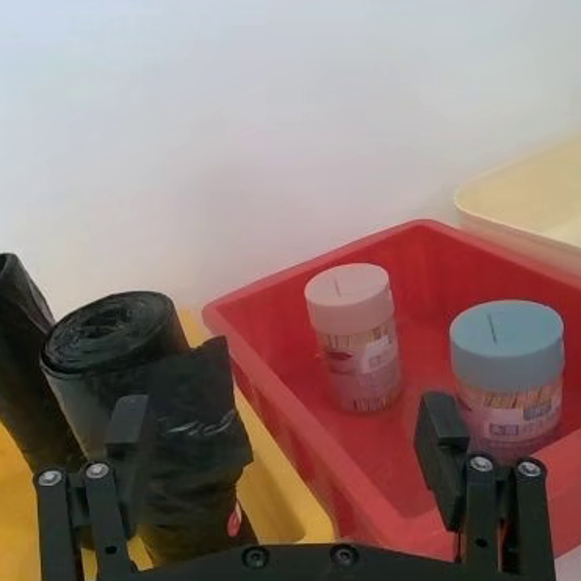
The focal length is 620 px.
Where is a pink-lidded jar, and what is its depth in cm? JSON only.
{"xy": [351, 306], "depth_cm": 37.2}
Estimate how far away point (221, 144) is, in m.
0.424
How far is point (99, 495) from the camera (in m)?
0.146
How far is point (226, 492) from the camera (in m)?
0.231
